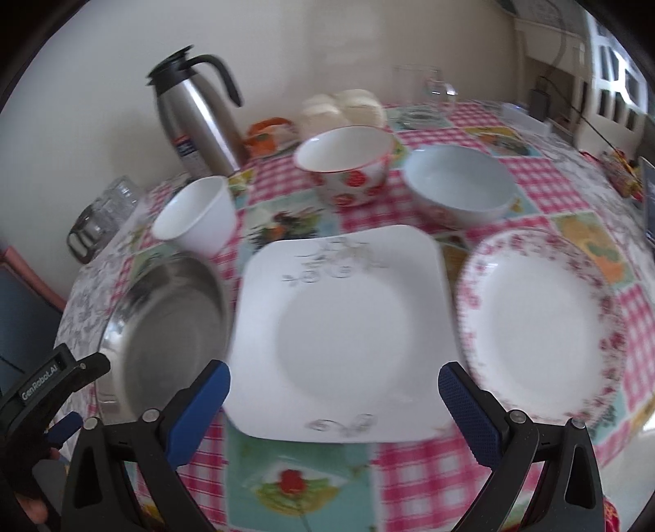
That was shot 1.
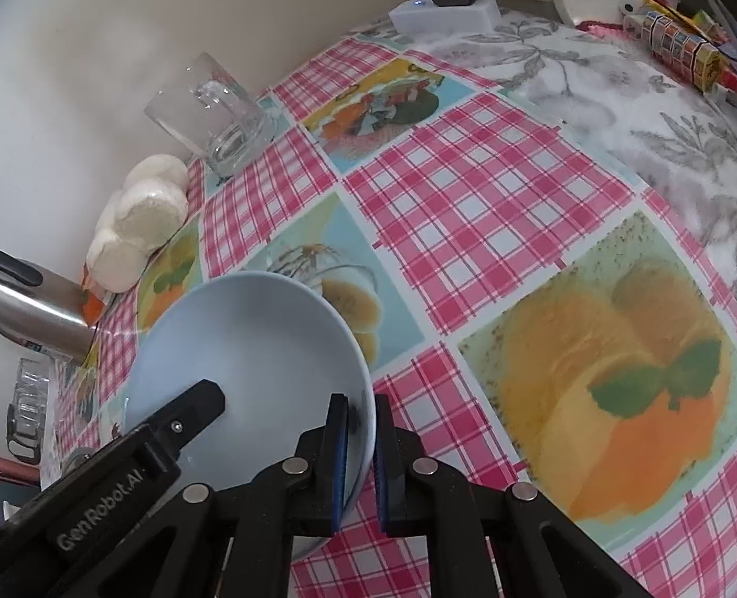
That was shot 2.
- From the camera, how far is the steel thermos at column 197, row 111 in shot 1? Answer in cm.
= 30.1
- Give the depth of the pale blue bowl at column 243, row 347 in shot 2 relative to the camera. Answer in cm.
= 15.2
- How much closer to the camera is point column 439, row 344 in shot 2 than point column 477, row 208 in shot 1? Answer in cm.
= 7.2
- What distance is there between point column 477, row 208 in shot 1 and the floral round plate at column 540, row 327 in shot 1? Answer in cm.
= 12.7
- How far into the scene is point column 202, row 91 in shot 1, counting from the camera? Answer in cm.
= 28.8
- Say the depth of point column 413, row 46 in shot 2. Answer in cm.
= 24.7
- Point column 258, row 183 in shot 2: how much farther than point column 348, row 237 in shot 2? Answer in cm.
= 6.8
